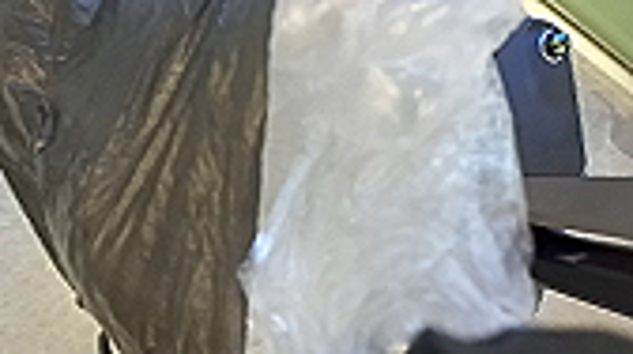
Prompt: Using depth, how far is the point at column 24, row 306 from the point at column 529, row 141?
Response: approx. 0.850 m

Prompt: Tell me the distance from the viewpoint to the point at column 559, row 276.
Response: approx. 0.093 m

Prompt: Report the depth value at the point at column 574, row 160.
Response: approx. 0.523 m

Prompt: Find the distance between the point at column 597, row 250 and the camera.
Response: approx. 0.089 m

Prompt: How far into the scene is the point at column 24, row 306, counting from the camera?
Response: approx. 0.573 m

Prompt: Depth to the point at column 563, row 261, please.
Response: approx. 0.093 m

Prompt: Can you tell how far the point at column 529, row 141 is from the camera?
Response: approx. 0.500 m

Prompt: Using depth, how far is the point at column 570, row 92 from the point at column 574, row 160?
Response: approx. 0.110 m

